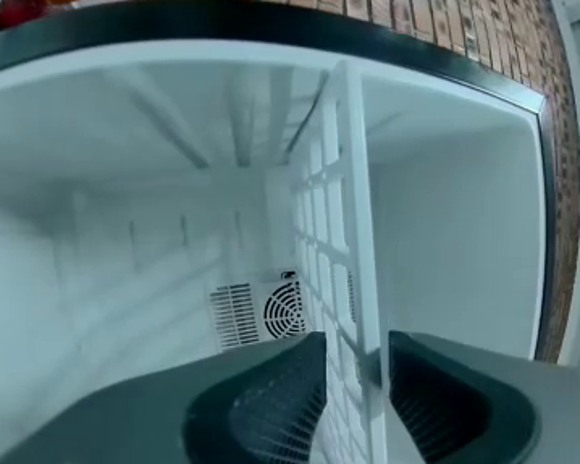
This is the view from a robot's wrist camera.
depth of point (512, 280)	5.6 inches
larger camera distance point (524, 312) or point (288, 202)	point (288, 202)
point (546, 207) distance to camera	4.6 inches
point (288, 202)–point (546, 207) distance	9.6 inches
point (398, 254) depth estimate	10.7 inches
